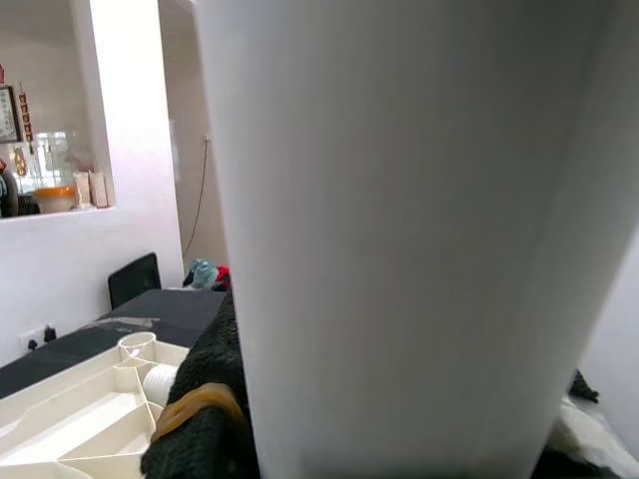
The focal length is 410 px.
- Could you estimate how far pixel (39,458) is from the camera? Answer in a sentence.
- It's about 37.3 centimeters away.
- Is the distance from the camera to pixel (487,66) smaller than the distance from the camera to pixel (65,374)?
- Yes.
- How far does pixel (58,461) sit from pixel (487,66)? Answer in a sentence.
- They're about 43.6 centimeters apart.
